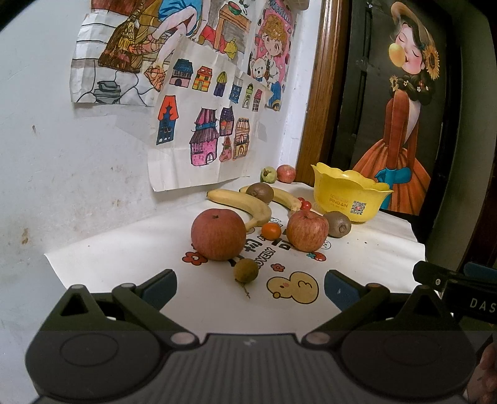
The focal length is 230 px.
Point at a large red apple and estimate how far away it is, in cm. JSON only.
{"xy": [218, 230], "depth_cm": 26.1}
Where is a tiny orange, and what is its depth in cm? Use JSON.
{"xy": [270, 230], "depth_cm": 35.7}
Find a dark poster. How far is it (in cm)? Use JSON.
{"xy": [396, 148], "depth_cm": 95.2}
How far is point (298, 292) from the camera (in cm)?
25.1
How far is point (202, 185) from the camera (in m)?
0.459
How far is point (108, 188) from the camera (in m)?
0.272
